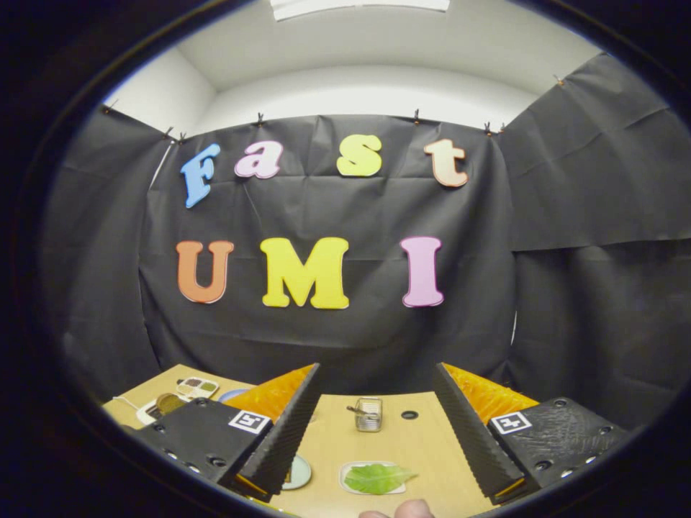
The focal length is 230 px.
(1) Camera-to-pixel 337,416 range in centimetres? Return JSON.
Solution: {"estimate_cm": 59.8}
(2) At what distance from the camera does pixel 404,270 appear in centimetres? Return JSON.
Solution: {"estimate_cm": 88.1}
(3) Would you say pixel 366,393 is behind pixel 229,121, depth-wise, from the camera's view? Return JSON.
Solution: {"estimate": false}
(4) Depth estimate for pixel 335,142, please. (Unit: centimetres) Return JSON.
Solution: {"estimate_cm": 93.7}
(5) How far is pixel 484,222 from where the picture was taken in centimetres? Return JSON.
Solution: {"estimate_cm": 83.3}
